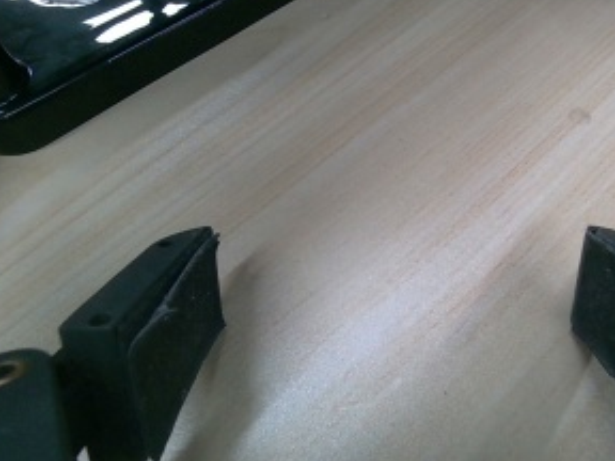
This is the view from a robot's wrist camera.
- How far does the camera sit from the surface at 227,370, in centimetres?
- 10.1 cm
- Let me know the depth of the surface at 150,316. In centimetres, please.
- 6.9 cm
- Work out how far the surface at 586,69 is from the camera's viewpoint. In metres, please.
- 0.132 m
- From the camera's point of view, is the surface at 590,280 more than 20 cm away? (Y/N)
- N
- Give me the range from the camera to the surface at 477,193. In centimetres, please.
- 11.5 cm
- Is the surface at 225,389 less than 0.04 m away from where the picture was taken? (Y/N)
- N
